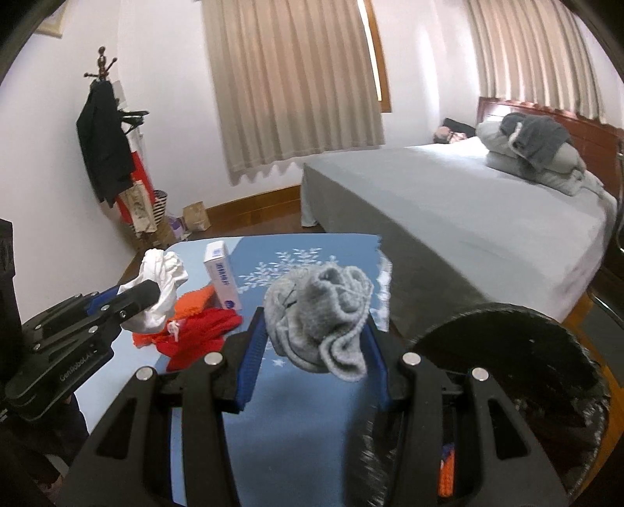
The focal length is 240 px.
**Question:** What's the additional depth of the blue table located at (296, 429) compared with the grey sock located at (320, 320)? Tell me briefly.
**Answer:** Approximately 11.1 centimeters.

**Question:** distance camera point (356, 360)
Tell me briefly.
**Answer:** Depth: 8.7 centimeters.

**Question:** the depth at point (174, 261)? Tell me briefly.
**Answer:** Around 18.0 centimeters.

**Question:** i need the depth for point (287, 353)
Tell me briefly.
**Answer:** Somewhere near 9.8 centimeters.

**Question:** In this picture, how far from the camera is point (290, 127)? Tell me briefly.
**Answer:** Roughly 192.3 centimeters from the viewpoint.

